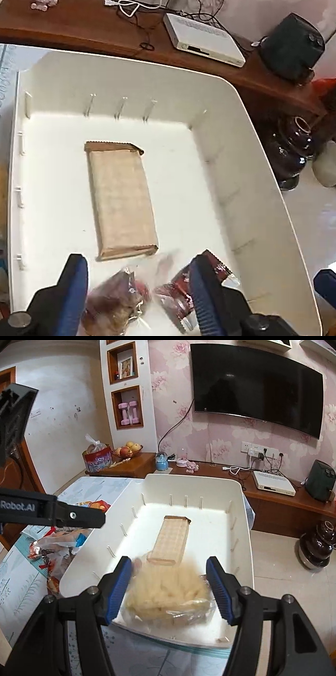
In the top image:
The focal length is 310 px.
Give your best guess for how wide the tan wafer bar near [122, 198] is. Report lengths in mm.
Around 57 mm.
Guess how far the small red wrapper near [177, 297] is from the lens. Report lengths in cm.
Around 27.6 cm.
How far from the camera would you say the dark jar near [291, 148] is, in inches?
Around 48.0 in.
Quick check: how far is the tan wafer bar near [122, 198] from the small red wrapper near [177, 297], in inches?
Around 4.3 in.
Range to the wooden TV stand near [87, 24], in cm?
Around 95.5 cm.
